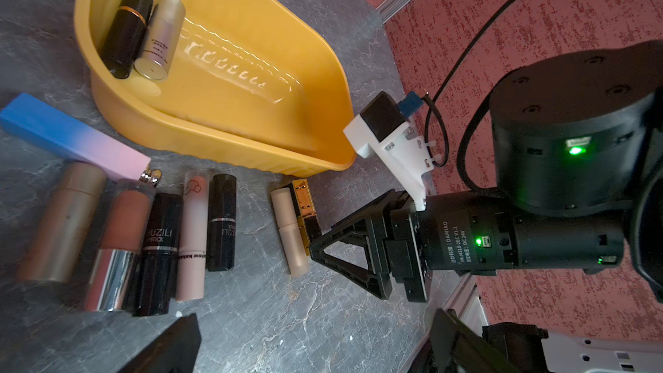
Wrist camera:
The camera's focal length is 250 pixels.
Operator: To drop the blue-to-pink box near column 70, row 137 out of the shot soonest, which way should the camera pan, left or right? Answer in JSON.
Robot: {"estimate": "right"}
Operator: Which way should the camera turn, left or right, for the black lipstick to leave the frame before whatever is at the centre of the current view does? Answer in JSON.
Robot: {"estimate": "right"}
